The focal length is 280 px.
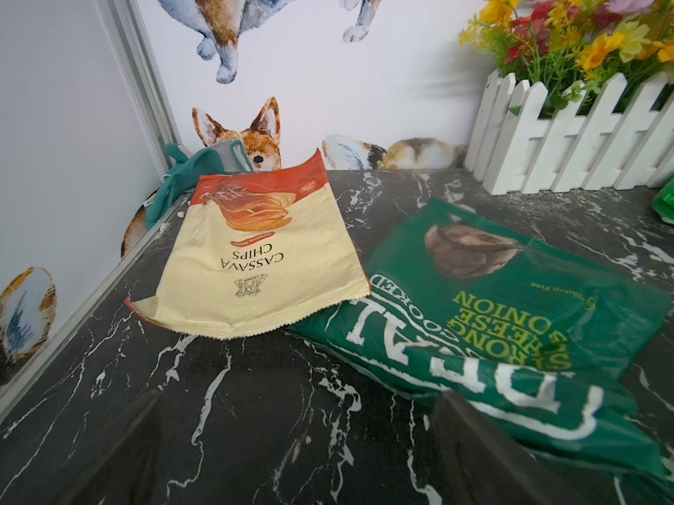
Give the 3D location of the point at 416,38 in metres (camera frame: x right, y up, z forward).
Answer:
(0.100, 0.259, 0.374)

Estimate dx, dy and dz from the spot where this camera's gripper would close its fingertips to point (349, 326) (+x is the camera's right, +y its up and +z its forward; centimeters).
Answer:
(1.9, 0.3, 9.3)

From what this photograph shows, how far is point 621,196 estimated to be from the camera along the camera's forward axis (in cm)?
37.8

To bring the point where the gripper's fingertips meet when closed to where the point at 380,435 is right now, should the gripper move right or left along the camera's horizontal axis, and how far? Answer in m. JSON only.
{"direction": "right", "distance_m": 0.037}

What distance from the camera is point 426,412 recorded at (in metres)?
0.191

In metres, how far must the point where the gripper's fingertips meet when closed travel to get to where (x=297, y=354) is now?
0.128

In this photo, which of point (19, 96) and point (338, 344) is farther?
point (19, 96)

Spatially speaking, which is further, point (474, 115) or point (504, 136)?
point (474, 115)

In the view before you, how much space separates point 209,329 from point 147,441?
0.422ft

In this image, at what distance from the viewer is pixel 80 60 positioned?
0.288 m

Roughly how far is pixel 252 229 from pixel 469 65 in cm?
34.8

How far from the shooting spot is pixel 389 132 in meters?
0.447

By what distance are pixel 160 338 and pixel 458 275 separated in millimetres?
252

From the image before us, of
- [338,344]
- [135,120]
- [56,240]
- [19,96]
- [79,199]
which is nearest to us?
[338,344]

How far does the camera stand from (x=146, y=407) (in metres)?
0.081

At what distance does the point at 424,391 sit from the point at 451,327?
6.2 cm

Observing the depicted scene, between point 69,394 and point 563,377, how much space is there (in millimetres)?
304

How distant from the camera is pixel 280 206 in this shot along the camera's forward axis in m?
0.361

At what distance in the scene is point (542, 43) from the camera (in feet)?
1.014

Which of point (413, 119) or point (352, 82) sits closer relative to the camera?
point (352, 82)

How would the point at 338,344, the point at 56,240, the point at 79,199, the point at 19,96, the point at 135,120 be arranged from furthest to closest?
the point at 135,120
the point at 79,199
the point at 56,240
the point at 19,96
the point at 338,344

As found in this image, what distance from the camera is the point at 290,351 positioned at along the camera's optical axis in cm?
22.1

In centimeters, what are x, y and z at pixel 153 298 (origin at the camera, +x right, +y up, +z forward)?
(-15.3, -3.6, 21.9)

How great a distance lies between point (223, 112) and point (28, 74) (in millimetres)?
229

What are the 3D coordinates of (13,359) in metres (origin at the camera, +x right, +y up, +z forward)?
(-0.312, -0.097, 0.237)

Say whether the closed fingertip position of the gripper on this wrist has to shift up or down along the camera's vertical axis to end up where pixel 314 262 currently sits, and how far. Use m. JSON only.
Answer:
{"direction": "up", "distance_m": 0.040}

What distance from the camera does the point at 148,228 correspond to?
39.1cm
